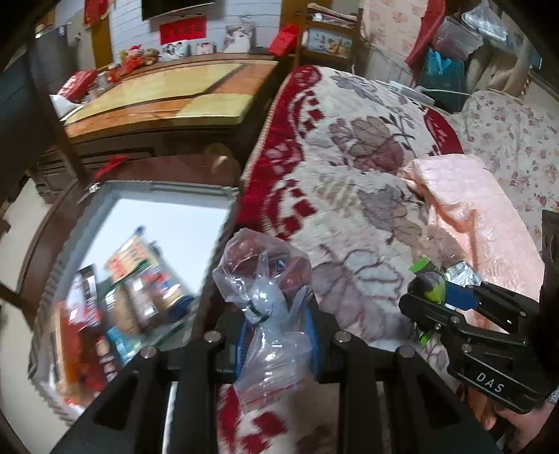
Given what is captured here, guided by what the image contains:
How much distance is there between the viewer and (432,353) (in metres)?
0.191

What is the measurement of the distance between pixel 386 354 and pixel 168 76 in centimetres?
115.9

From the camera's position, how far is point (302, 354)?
0.076 meters

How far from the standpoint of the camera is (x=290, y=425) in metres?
0.147

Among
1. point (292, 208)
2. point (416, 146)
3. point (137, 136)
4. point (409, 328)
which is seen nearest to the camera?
point (409, 328)

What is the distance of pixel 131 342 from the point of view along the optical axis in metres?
0.144

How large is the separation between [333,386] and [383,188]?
31.2cm

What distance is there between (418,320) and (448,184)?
12.35 inches

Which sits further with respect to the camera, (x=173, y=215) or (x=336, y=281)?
(x=173, y=215)

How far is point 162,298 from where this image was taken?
162mm

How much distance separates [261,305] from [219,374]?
0.113 ft

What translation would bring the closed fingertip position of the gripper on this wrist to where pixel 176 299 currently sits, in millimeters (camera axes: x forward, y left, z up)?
(33, 84, -15)

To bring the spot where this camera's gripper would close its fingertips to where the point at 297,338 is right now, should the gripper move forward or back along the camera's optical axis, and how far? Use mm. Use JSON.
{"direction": "back", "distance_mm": 49}

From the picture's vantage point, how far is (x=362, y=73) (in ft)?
3.190

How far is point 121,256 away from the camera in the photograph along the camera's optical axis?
187 millimetres

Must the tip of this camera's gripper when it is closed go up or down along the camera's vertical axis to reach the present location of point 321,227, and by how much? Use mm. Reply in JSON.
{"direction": "up", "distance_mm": 52}

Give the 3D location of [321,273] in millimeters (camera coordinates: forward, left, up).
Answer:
(236, -50, -36)

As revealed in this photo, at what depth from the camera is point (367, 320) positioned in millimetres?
196

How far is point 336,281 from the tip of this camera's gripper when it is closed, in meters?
0.122

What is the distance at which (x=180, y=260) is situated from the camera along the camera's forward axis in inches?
8.69

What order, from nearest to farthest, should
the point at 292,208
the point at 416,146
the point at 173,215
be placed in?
the point at 173,215, the point at 292,208, the point at 416,146

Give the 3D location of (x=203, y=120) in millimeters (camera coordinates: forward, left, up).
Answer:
(409, 166, 271)

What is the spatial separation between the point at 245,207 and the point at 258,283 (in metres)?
0.216

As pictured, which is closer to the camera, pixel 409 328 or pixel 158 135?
pixel 409 328

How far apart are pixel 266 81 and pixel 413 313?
0.783 metres

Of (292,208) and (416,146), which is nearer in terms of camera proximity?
(292,208)

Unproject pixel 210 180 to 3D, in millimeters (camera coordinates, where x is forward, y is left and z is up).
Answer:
(297, 98, 90)
